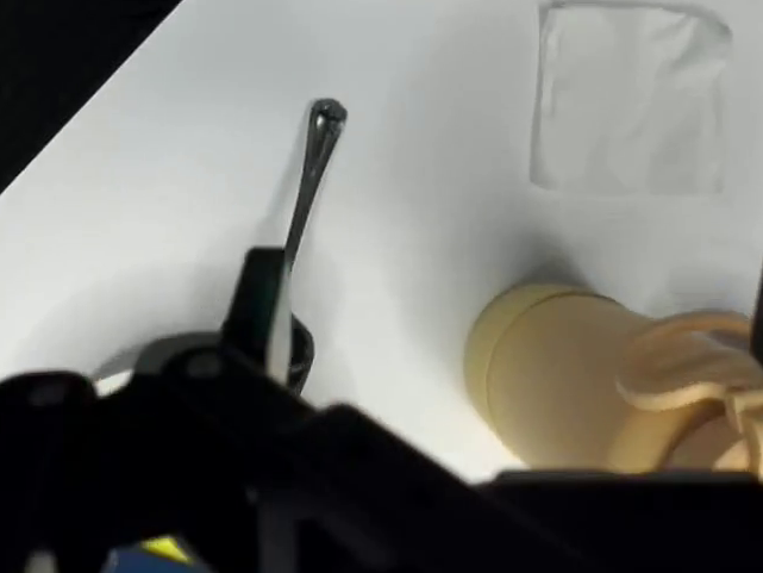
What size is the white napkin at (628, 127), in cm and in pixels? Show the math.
Actual size ≈ 11.3 cm
Opposite edges: (625, 197), (636, 1)
Apparent size = √((636 - 625)² + (197 - 1)²) = 196 px
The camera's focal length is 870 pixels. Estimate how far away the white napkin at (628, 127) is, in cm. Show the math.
Depth = focal length × actual size / apparent size = 870 × 11.3 / 196 = 50.2 cm
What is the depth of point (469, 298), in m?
0.49
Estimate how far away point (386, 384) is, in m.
0.49
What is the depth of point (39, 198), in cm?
47.6
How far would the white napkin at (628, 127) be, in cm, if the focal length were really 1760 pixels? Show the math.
Depth = focal length × actual size / apparent size = 1760 × 11.3 / 196 = 101.5 cm
